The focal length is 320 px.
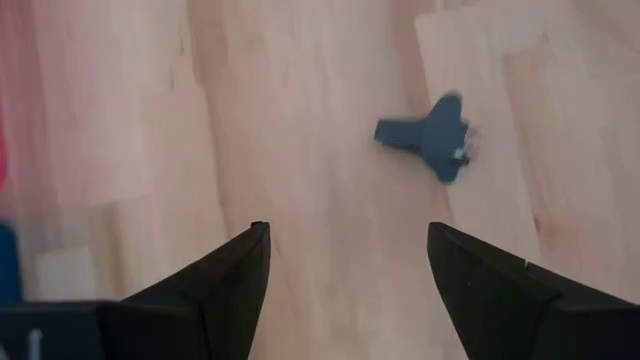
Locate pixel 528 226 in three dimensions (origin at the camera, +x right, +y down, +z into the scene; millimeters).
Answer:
(122, 25, 190)

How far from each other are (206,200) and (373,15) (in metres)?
0.158

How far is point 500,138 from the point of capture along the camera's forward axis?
19.3 centimetres

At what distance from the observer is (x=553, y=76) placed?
0.192 m

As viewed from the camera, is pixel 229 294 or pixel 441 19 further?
pixel 441 19

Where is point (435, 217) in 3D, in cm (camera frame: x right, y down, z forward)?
(6.8, 2.1, 19.5)

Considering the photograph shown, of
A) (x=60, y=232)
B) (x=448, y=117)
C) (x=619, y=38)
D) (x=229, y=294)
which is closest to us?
(x=229, y=294)

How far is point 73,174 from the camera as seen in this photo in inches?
8.49

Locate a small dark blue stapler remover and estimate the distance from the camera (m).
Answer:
(431,137), 0.157 m

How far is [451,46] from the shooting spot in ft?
0.646

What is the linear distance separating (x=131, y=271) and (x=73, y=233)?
0.159 ft

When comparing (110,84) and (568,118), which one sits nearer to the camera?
(568,118)

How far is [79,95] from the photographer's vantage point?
21.7 centimetres

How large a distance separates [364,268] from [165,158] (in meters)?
0.146

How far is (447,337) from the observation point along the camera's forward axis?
192 millimetres

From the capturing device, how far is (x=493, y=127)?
193 mm

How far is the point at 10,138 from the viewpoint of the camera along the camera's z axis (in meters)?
0.220

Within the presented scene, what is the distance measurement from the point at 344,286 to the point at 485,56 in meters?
0.164
